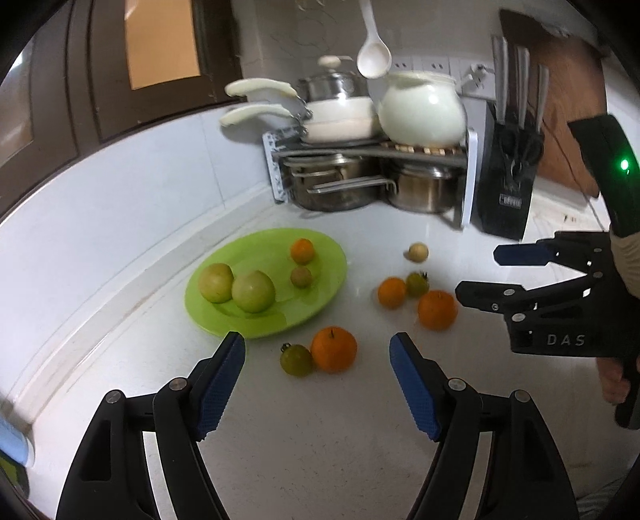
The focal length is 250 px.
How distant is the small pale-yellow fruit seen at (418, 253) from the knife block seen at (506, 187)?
Roughly 20.7 centimeters in a straight line.
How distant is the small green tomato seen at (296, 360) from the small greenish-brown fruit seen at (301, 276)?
Roughly 11.4 centimeters in a straight line.
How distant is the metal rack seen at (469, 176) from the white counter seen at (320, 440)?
Roughly 38.5 centimeters in a straight line.
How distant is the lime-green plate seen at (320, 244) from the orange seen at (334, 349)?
Roughly 19.2 centimeters in a straight line.
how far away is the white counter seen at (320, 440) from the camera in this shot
Estimated at 16.2 centimeters.
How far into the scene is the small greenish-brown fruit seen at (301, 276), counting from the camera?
It's 29.4 centimeters away.
